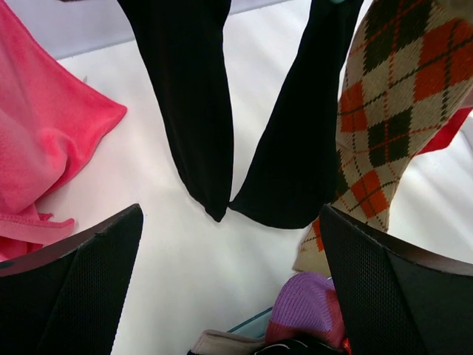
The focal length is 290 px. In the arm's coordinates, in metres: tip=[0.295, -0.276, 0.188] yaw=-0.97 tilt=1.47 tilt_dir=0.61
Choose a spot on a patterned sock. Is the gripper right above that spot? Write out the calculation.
Patterned sock: pixel (306, 307)
Where the gripper would land: (232, 292)
Gap right in the picture ≈ 0.047 m
Gap up in the picture ≈ -0.034 m
Picture right, in the arm's axes = (cos(yaw), sin(yaw)) = (cos(-0.97), sin(-0.97)) = (0.565, -0.825)
Picture up, in the arm's axes = (-sin(yaw), cos(yaw)) = (0.825, 0.565)
Move = gap right * picture right + gap up * picture up = 0.047 * (0.565, -0.825) + (-0.034) * (0.825, 0.565) = (-0.001, -0.058) m
Goal = tip + move = (0.295, -0.276) + (-0.001, -0.058) = (0.294, -0.334) m
Length of the move = sqrt((-0.001)^2 + (-0.058)^2) = 0.058 m
Lined up (within 0.02 m)? 0.058 >= 0.02, so no
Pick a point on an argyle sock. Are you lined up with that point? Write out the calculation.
Argyle sock: pixel (408, 80)
Where the gripper would land: (232, 292)
Gap right in the picture ≈ 0.103 m
Gap up in the picture ≈ 0.072 m
Picture right, in the arm's axes = (cos(yaw), sin(yaw)) = (cos(-0.97), sin(-0.97)) = (0.565, -0.825)
Picture up, in the arm's axes = (-sin(yaw), cos(yaw)) = (0.825, 0.565)
Move = gap right * picture right + gap up * picture up = 0.103 * (0.565, -0.825) + 0.072 * (0.825, 0.565) = (0.118, -0.044) m
Goal = tip + move = (0.295, -0.276) + (0.118, -0.044) = (0.413, -0.320) m
Length of the move = sqrt(0.118^2 + (-0.044)^2) = 0.126 m
Lined up (within 0.02 m)? 0.126 >= 0.02, so no
